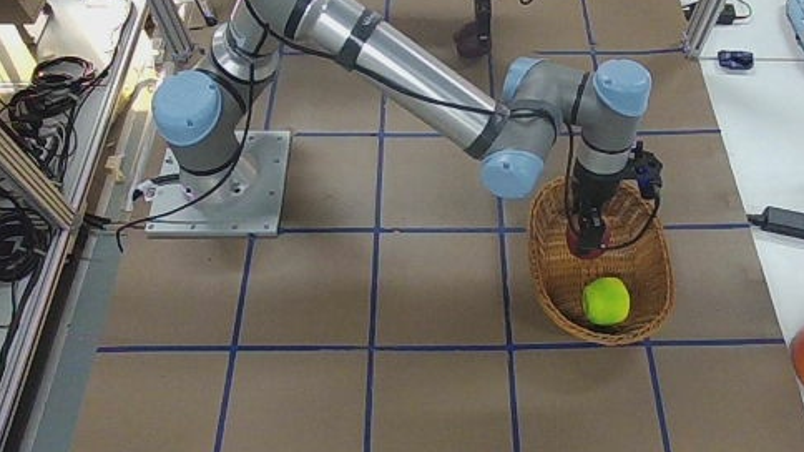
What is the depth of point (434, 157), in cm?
127.1
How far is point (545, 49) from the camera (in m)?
1.434
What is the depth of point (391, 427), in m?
0.997
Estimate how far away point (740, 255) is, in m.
1.149
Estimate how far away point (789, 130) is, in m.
1.398
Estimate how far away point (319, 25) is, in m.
0.723
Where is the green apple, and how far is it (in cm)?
(607, 299), 100.5 cm
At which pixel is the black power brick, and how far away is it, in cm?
(773, 218), 126.4 cm
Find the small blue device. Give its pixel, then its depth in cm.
(726, 58), 149.4 cm
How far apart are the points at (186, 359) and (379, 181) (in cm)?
49.3
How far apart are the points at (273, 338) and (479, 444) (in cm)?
40.0
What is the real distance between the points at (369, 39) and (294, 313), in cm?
54.1
